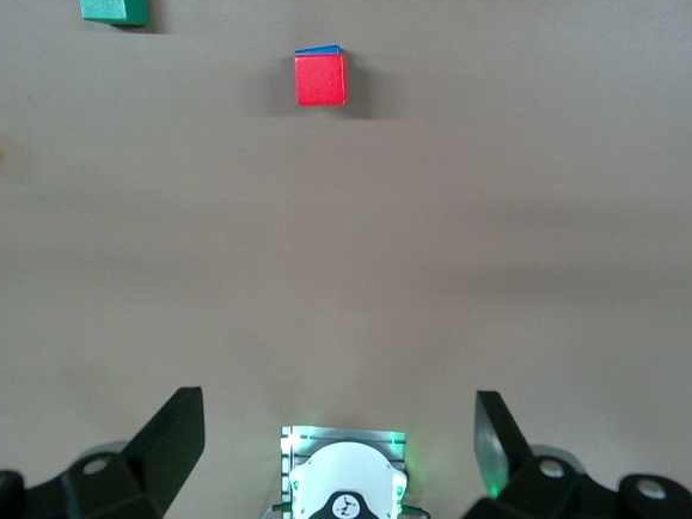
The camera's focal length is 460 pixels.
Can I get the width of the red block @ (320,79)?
About 52 mm
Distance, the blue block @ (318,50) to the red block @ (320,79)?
About 34 mm
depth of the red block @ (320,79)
About 500 mm
